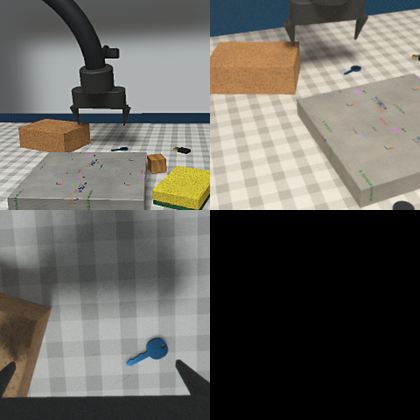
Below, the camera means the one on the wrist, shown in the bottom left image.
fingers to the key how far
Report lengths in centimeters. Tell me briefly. Around 7.2 cm, I'd say.
